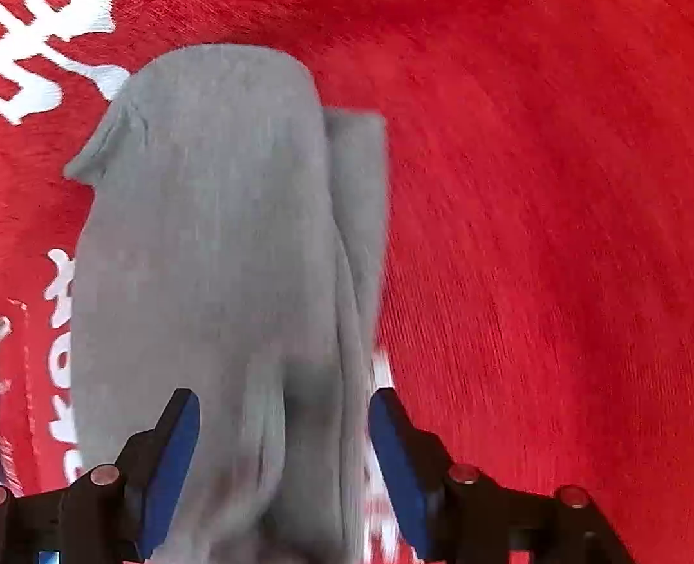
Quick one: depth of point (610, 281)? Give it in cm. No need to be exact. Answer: It's 16 cm away.
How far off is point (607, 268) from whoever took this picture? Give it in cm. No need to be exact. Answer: I'd estimate 16 cm.
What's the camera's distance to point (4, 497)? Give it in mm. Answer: Depth: 53 mm.
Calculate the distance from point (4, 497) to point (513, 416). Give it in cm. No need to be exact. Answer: That's roughly 20 cm.
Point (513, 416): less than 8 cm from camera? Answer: No.
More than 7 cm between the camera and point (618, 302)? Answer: Yes.
